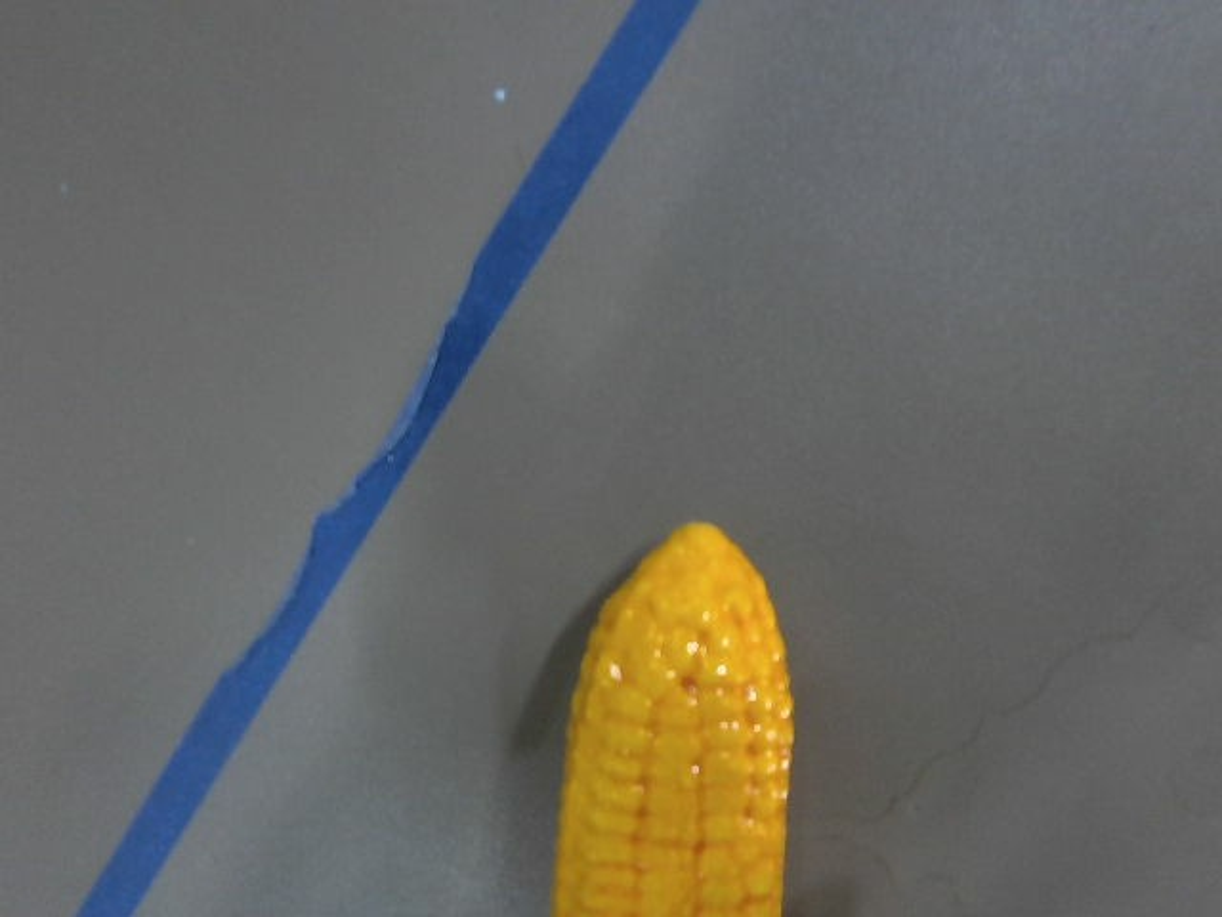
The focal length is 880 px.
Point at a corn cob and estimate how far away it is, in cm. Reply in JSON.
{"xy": [680, 721], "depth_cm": 14.2}
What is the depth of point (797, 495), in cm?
16.8
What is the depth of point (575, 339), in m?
0.17
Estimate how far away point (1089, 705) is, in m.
0.17
